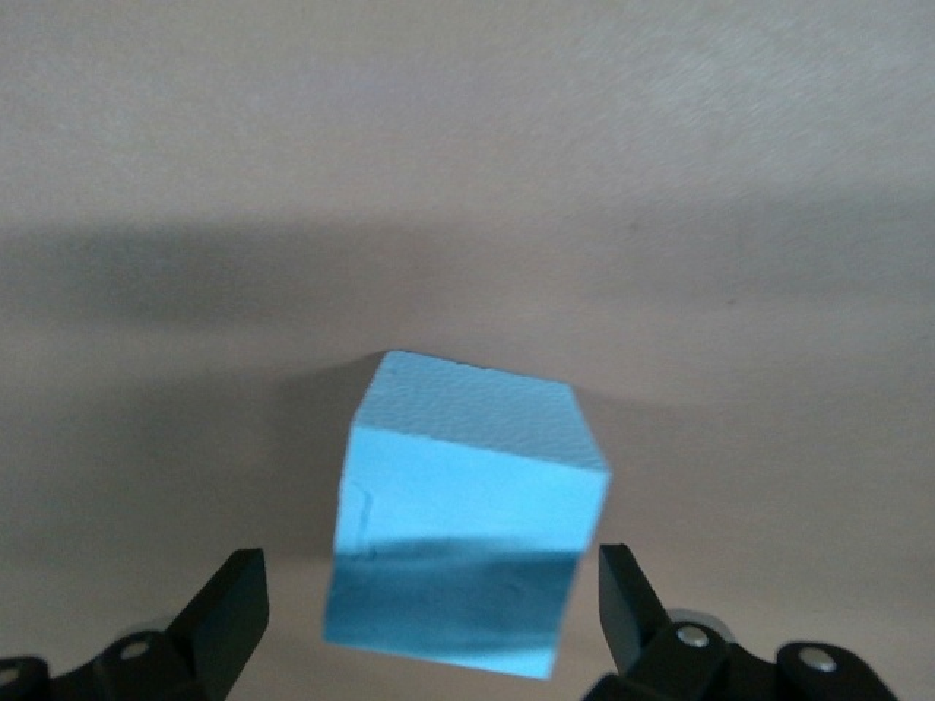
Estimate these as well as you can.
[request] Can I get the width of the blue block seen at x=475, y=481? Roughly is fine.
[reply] Roughly 6 centimetres.
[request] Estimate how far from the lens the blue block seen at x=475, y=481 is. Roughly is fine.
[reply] It's roughly 13 centimetres from the lens.
